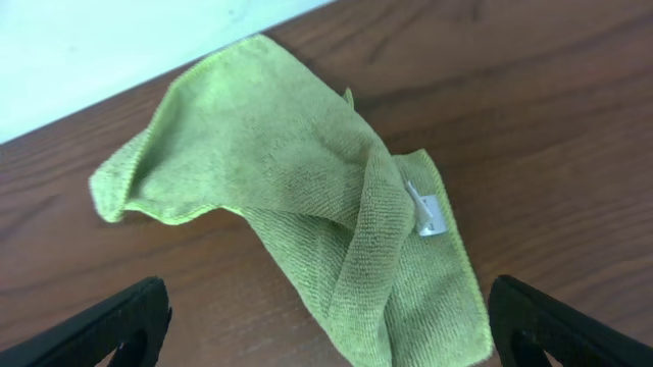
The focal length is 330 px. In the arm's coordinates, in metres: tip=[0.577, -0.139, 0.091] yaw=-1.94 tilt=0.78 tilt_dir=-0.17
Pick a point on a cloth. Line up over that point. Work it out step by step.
Cloth: pixel (257, 147)
Spot straight below the gripper: (345, 300)
Gap right in the picture ≈ -0.046 m
Gap up in the picture ≈ 0.078 m
Picture right, in the arm's axes = (cos(yaw), sin(yaw)) = (cos(-1.94), sin(-1.94)) = (-0.361, -0.933)
Picture up, in the arm's axes = (-sin(yaw), cos(yaw)) = (0.933, -0.361)
Move = gap right × picture right + gap up × picture up = -0.046 × (-0.361, -0.933) + 0.078 × (0.933, -0.361) = (0.089, 0.015) m
Target = tip + move = (0.577, -0.139) + (0.089, 0.015) = (0.666, -0.124) m
Length of the move = √(0.089² + 0.015²) = 0.090 m
Lined up before the move (within 0.02 m)? 0.090 ≥ 0.02, so no
